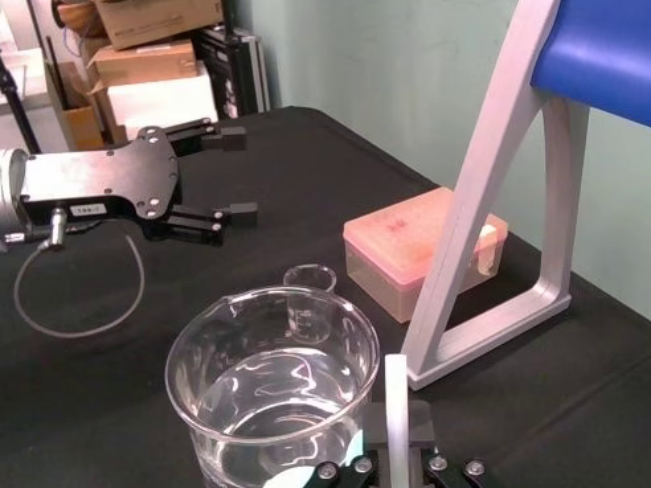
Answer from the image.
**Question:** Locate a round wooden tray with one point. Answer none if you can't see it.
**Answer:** none

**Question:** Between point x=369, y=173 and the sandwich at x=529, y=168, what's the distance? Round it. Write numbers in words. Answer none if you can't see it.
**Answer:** none

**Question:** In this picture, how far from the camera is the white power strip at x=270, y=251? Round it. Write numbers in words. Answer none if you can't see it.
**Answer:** none

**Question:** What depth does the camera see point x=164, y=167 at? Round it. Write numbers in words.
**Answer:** Thirty-seven centimetres

